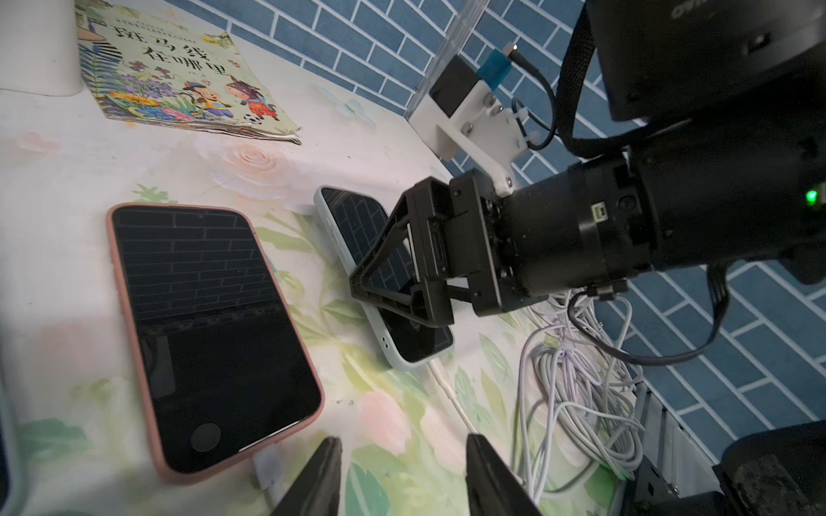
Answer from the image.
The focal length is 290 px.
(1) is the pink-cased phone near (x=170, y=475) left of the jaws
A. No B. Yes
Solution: B
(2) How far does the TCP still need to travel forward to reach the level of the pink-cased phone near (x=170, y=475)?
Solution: 0.5 cm
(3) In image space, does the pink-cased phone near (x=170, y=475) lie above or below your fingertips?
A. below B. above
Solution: A
